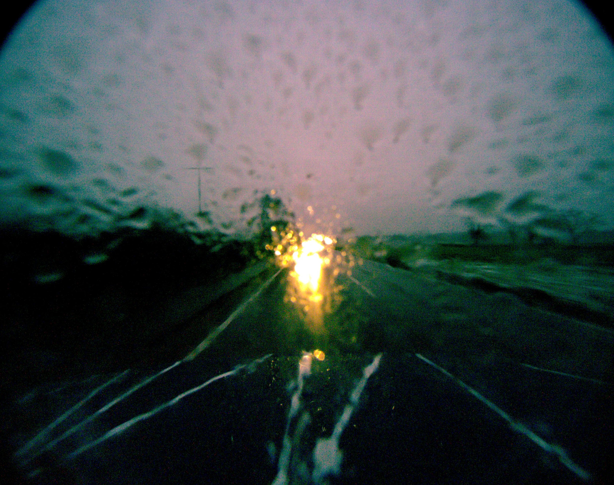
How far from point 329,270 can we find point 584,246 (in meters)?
83.2

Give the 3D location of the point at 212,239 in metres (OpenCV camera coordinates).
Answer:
(-6.57, -0.40, 14.75)

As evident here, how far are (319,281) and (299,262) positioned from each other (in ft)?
30.1

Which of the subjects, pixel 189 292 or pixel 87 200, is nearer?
pixel 189 292

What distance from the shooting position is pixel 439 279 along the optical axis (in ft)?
34.4

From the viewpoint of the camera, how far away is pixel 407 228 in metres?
2.33

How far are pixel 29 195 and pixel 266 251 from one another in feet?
92.7

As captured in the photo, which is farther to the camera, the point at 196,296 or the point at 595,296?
the point at 595,296

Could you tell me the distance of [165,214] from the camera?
9389 mm

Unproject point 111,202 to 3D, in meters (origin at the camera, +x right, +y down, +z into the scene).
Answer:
(-31.15, -6.64, 34.14)

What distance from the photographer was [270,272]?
13.1m

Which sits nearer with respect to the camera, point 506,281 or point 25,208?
point 506,281

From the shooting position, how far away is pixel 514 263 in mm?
22094

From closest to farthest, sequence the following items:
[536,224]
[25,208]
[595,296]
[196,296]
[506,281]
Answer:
1. [196,296]
2. [595,296]
3. [506,281]
4. [25,208]
5. [536,224]

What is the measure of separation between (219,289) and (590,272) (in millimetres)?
26892

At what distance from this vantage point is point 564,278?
15093 millimetres

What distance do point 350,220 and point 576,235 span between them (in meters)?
92.1

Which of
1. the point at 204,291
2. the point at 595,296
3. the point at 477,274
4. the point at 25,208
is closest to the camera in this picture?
the point at 204,291

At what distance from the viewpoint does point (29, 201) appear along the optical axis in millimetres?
25184

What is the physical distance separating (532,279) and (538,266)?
9073 millimetres

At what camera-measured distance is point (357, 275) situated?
432 inches

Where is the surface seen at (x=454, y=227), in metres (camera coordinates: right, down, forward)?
(1.41, -0.17, 2.08)

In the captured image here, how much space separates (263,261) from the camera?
23.5 meters
